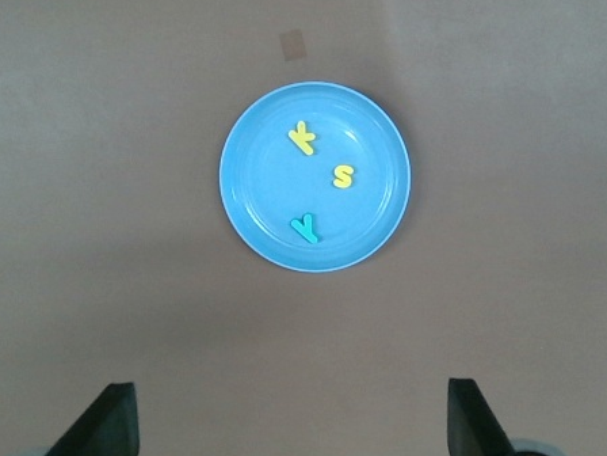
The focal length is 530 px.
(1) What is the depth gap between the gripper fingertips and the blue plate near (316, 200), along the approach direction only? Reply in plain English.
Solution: The approach depth from the fingertips to the blue plate near (316, 200) is about 403 millimeters.
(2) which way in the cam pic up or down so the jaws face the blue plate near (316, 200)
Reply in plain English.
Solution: Aiming the end effector at the blue plate near (316, 200) requires, in the camera image, a move up.
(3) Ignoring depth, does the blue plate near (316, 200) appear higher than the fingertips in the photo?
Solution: Yes.
